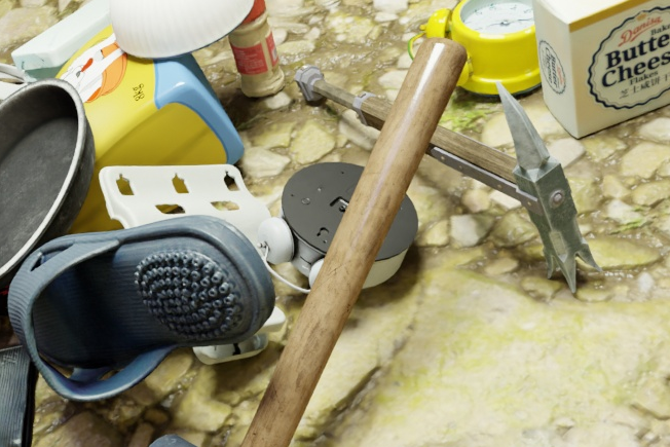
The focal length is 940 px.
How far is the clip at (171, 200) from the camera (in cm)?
65.6
